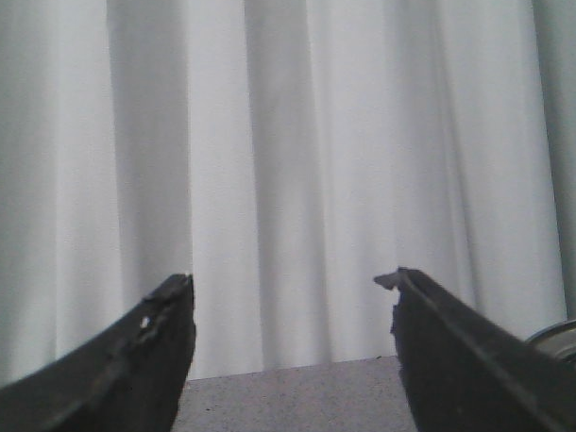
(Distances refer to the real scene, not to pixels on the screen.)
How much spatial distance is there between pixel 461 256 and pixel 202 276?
35.1 centimetres

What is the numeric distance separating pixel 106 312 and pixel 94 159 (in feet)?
0.68

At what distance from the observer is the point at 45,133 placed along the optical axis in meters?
0.64

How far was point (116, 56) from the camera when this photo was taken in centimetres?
60.1

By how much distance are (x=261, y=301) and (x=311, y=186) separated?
17.4 centimetres

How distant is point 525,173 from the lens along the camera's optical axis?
2.000 ft

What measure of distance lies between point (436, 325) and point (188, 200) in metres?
0.58

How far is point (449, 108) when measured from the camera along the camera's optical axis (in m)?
0.62

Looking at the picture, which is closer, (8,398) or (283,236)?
(8,398)

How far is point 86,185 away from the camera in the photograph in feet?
2.03

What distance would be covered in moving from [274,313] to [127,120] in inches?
12.91

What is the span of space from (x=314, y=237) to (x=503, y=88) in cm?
31.8

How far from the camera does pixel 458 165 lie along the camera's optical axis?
628 mm

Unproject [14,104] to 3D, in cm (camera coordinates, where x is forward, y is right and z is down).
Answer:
(63.8, -37.3, -15.3)

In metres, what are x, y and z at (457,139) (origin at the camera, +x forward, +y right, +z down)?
(0.624, 0.228, -0.104)

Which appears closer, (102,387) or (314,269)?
(102,387)

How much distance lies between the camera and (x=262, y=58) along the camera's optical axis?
61.5 centimetres

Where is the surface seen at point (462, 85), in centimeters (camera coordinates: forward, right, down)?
(61.7, 23.3, -17.5)

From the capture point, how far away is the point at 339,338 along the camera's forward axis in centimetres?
65.9

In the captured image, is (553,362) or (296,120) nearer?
(553,362)

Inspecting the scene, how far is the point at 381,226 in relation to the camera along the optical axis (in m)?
0.63
